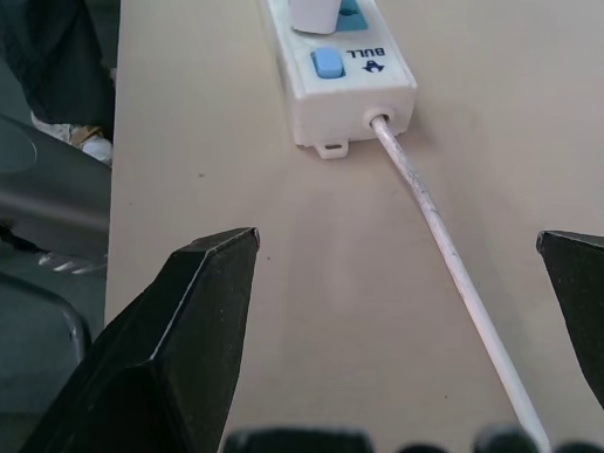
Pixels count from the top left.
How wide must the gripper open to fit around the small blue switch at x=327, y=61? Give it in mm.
I'd estimate 14 millimeters.
